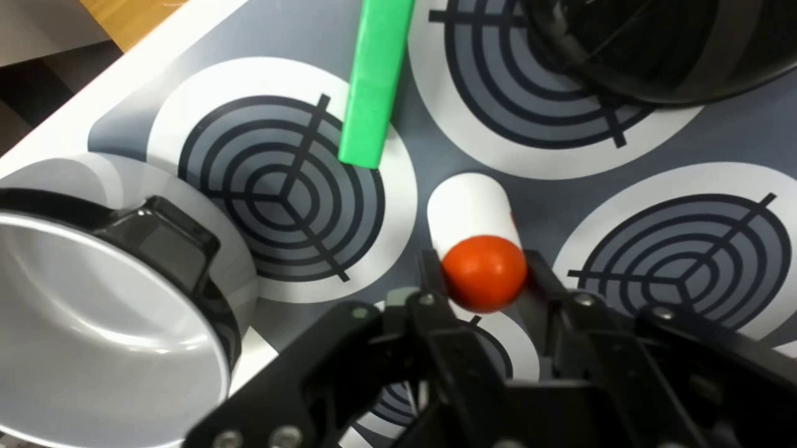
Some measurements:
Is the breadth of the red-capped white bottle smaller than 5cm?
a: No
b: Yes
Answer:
b
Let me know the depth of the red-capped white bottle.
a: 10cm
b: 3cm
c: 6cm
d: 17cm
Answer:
d
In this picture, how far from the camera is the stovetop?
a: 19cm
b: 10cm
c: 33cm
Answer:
a
